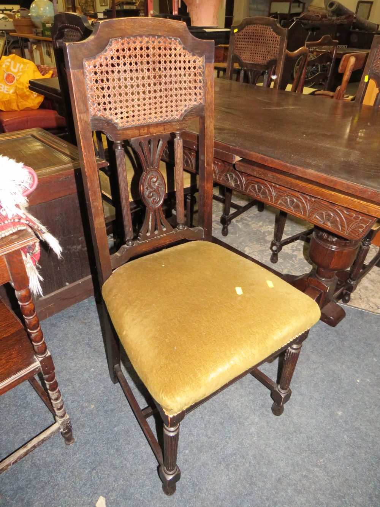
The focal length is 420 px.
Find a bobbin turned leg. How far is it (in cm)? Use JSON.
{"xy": [38, 341], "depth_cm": 103.2}
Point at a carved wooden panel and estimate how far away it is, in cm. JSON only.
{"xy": [285, 199], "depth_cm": 127.5}
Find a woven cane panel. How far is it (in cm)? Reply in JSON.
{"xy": [143, 81], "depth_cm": 106.6}
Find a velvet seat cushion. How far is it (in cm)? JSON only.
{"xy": [201, 318], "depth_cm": 102.5}
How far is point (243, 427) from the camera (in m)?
1.322
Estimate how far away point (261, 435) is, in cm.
130.3
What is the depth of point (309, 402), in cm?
140.4
